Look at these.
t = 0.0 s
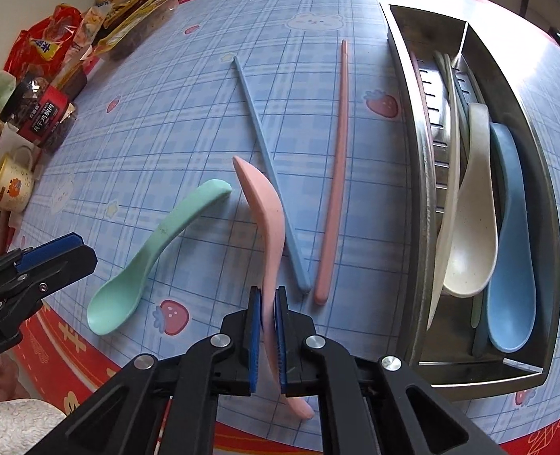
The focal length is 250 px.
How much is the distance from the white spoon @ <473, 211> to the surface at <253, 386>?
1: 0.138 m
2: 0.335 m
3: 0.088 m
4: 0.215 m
1
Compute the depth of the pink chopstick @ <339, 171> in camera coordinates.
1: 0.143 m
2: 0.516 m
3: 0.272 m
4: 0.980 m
1
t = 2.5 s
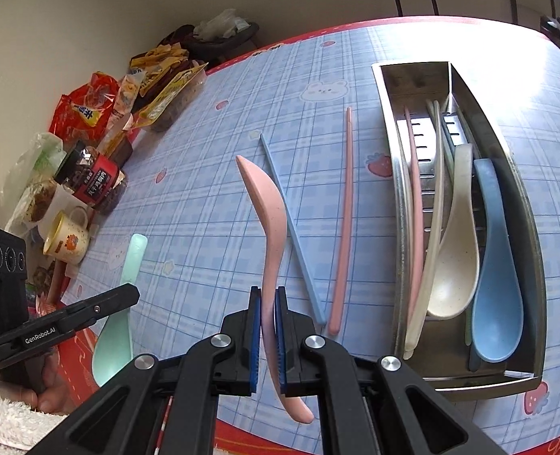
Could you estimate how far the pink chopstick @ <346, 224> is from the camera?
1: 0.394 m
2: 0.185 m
2
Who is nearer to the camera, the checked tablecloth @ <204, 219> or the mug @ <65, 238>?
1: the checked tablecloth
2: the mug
1
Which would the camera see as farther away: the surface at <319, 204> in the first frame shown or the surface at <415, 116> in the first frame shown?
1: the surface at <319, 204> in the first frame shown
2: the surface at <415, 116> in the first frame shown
1
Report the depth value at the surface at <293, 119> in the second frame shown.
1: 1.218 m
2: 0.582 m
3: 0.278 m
3
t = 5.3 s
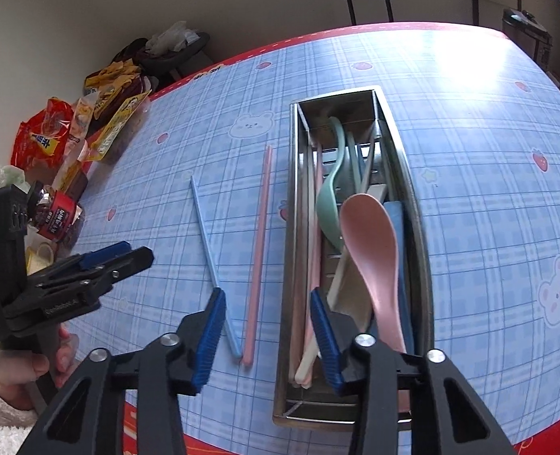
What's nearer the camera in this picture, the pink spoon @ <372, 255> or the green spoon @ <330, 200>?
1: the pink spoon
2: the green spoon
1
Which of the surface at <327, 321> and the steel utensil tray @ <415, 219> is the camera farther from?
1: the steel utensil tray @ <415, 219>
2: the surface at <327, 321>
1
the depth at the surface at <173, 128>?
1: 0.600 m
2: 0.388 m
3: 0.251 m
2
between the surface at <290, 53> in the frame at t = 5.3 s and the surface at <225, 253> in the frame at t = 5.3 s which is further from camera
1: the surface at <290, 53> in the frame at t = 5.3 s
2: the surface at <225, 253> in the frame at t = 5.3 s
1
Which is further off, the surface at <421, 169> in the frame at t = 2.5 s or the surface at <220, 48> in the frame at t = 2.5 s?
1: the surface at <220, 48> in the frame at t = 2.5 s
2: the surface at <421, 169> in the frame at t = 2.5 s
1
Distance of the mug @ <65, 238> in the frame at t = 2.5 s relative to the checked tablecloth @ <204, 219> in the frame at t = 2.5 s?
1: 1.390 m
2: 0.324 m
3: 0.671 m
2
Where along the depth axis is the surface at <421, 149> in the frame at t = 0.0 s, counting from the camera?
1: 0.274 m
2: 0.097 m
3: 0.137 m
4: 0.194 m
2
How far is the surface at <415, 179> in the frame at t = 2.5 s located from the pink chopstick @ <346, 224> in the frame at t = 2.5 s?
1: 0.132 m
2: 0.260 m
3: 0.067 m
3
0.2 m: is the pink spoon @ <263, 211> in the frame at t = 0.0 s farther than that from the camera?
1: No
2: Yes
1
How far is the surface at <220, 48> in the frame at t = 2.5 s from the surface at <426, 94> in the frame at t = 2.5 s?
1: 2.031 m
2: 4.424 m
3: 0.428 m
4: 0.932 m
4
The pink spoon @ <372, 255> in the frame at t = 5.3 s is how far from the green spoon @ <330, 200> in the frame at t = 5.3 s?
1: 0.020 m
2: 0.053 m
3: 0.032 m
2
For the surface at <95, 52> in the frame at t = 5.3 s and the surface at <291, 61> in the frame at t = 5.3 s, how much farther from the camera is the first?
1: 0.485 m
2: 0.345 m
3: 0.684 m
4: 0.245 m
2
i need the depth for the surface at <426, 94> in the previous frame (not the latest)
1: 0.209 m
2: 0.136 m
1
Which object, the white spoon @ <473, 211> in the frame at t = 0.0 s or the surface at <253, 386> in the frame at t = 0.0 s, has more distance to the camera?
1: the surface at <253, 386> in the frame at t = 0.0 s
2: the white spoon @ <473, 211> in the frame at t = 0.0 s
2
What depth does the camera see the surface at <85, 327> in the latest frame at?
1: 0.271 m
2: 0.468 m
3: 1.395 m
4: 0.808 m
1
